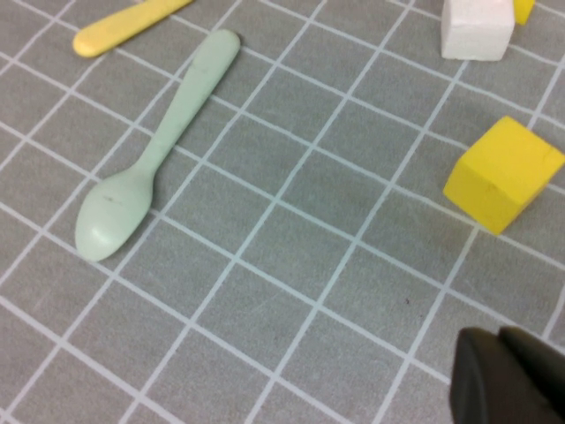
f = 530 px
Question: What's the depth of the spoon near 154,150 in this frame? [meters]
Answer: Close to 0.297 m.

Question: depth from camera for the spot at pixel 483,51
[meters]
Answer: Its depth is about 0.313 m.

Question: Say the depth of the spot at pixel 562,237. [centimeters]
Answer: It's about 27.0 cm away.

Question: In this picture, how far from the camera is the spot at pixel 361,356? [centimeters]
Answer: Depth: 25.0 cm.

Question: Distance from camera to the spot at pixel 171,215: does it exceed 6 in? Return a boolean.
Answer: True

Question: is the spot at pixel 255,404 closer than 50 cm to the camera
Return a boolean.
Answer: True

